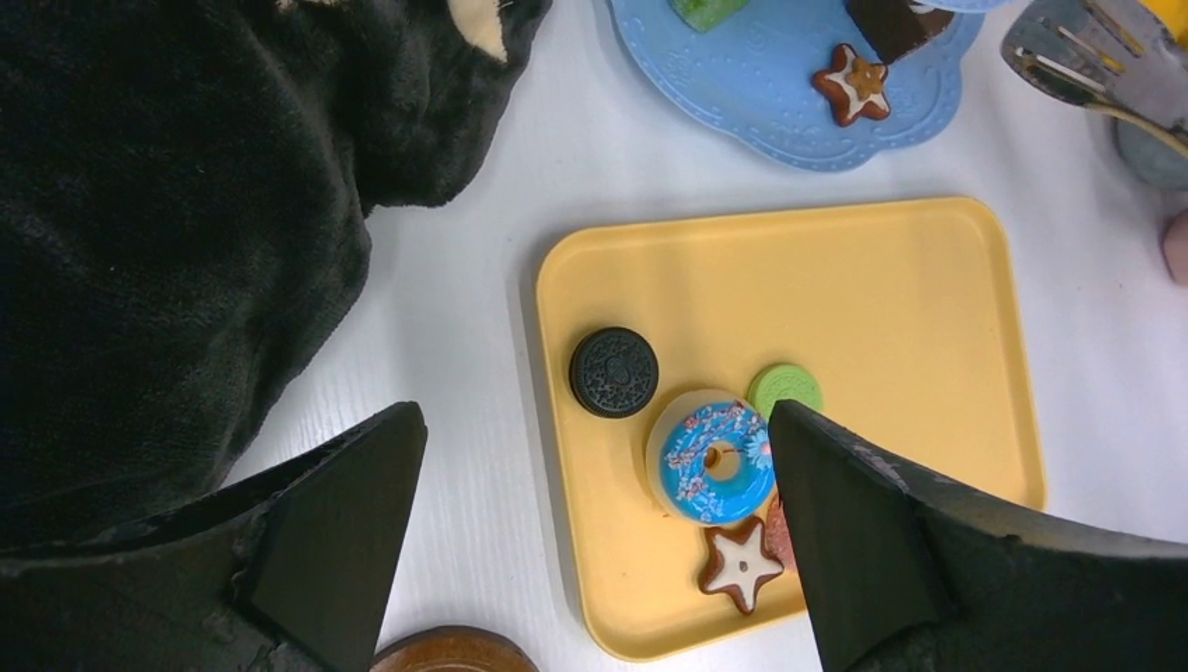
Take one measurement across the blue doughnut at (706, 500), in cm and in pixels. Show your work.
Actual size ≈ 5.9 cm
Edge pixels: (701, 405), (719, 524)
Size in the image = √((719 - 701)² + (524 - 405)²) = 120 px
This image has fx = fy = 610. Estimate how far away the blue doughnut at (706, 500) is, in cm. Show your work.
Distance = focal length · actual size / size in the image = 610 · 5.9 / 120 = 30.0 cm
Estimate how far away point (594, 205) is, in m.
0.323
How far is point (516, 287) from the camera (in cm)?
30.8
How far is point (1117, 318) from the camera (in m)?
0.425
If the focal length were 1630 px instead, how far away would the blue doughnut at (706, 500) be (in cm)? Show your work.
Distance = focal length · actual size / size in the image = 1630 · 5.9 / 120 = 80.1 cm
